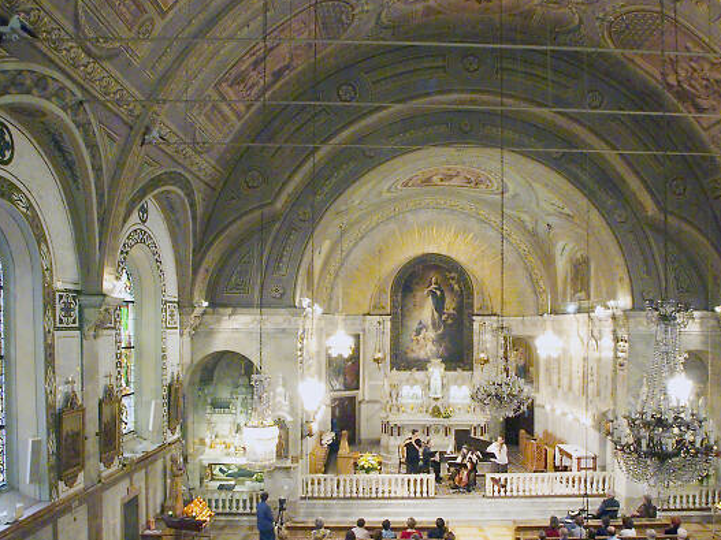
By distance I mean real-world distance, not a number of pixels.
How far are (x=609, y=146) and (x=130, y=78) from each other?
11.3 metres

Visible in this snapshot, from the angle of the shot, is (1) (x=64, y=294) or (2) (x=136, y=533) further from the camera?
(2) (x=136, y=533)

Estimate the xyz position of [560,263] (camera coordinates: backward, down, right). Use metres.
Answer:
(-24.37, -0.23, 6.89)

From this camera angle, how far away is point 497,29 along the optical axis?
16.7 metres

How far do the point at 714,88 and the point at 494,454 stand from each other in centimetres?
1135

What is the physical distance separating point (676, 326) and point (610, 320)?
789cm

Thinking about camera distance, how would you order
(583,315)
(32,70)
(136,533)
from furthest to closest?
(583,315), (136,533), (32,70)

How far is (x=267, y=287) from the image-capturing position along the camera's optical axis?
18.0 meters

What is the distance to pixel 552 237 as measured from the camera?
24027 mm

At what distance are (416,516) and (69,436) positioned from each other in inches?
373

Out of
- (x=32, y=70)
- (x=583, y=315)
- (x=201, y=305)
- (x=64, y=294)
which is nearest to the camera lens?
(x=32, y=70)

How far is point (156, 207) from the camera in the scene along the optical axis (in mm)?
15414

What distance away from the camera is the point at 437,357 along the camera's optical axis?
27301 mm

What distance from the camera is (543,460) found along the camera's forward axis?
72.3ft

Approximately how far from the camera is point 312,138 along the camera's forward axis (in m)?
17.6

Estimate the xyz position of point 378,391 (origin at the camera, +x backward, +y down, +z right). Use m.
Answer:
(-26.90, 4.64, 0.68)

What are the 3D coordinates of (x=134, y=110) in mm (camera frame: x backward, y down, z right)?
(-12128, -2672, -3774)

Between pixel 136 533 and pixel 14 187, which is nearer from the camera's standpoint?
pixel 14 187

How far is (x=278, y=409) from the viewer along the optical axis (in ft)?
57.3

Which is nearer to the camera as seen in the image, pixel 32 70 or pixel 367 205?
pixel 32 70

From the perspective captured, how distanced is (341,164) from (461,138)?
3167mm

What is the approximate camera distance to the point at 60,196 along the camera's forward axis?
11245 mm

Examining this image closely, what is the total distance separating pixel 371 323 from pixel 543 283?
6.57 meters
